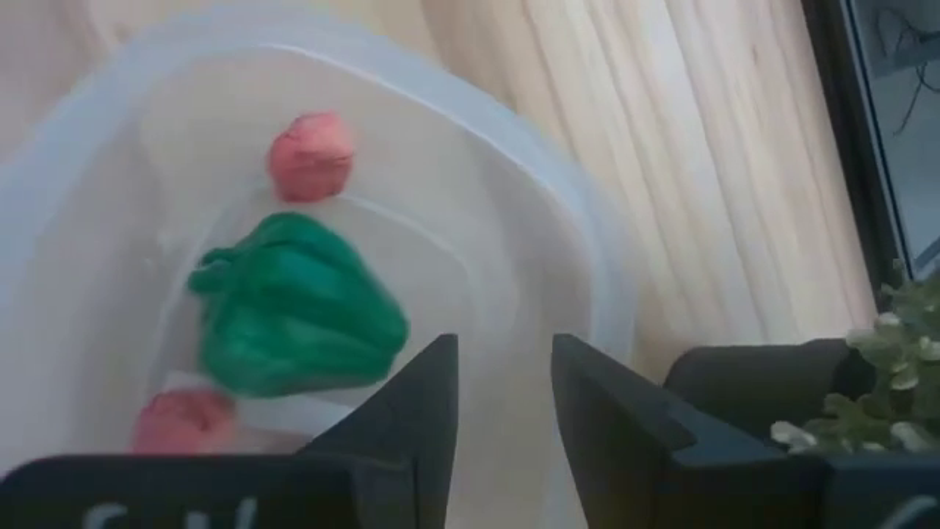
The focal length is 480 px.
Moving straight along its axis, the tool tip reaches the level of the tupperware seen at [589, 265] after 11 centimeters.
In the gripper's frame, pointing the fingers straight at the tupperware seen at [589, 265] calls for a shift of 5 centimeters to the right and 2 centimeters down.
